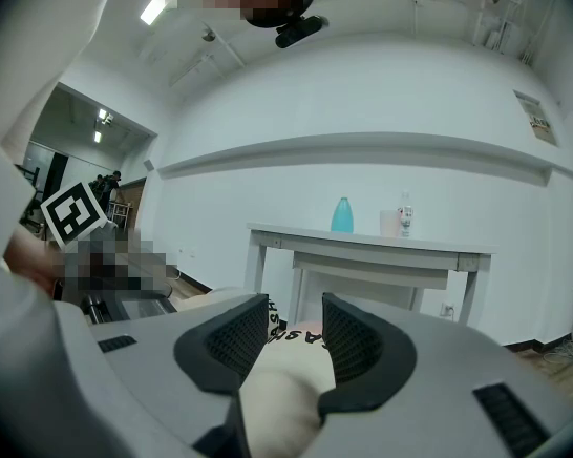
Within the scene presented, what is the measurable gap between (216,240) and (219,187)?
1.830ft

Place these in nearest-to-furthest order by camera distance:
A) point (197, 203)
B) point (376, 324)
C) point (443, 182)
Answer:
1. point (376, 324)
2. point (443, 182)
3. point (197, 203)

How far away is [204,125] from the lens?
5.736 feet

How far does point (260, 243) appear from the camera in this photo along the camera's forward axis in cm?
56.4

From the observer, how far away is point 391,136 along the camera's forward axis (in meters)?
0.822

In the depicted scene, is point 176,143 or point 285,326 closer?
point 285,326

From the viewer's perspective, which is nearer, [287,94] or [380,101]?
[380,101]

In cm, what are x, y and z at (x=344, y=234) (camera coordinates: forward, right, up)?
(42.3, 16.1, -1.7)

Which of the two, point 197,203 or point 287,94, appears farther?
point 197,203

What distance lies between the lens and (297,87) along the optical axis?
1172mm

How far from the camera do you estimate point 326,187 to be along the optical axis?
3.639 feet

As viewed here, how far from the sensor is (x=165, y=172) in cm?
226.5

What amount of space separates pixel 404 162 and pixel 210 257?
1862mm

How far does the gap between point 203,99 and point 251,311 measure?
316.3cm

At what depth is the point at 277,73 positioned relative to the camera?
133.0 cm

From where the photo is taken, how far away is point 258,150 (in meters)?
1.381

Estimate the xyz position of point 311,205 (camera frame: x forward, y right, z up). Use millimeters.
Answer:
(1146, 181, 173)

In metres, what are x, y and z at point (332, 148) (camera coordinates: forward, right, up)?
(1.122, 0.355, 0.630)

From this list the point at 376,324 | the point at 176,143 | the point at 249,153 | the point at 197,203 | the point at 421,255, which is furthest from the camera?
the point at 176,143

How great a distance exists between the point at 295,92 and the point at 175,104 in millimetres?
2979

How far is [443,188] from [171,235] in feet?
9.384

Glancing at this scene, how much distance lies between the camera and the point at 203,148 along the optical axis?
5.378 feet

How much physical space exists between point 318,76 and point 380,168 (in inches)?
42.59
